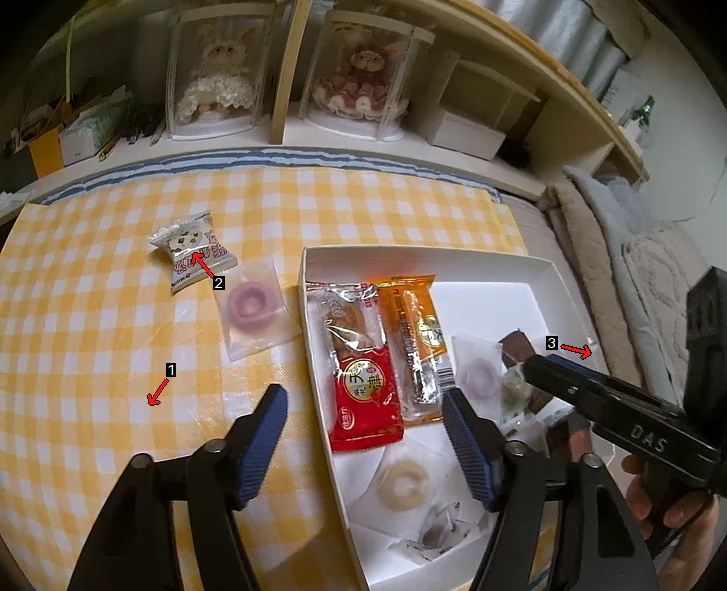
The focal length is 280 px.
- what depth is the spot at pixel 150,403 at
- about 16.2 centimetres
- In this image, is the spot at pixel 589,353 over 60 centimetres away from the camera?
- nope
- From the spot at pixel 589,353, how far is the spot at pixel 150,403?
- about 43.3 centimetres
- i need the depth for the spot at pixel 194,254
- about 20.1 centimetres
